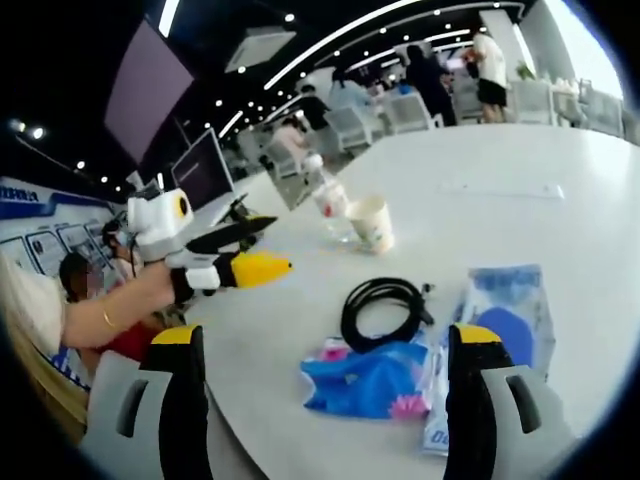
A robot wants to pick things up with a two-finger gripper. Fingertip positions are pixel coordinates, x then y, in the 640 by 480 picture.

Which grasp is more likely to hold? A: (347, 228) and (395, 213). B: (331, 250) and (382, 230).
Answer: A

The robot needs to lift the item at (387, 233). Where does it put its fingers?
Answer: [[346, 231], [395, 211]]

